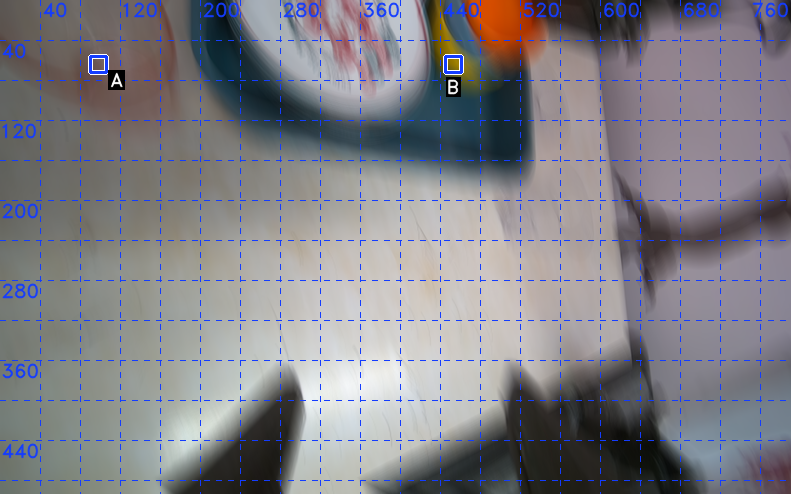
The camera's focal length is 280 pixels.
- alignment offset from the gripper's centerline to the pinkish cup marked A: Left by 220mm, up by 102mm
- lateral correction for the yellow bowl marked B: Right
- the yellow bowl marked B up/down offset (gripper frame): Up by 110mm
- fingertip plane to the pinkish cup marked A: 176mm
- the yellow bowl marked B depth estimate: 327mm
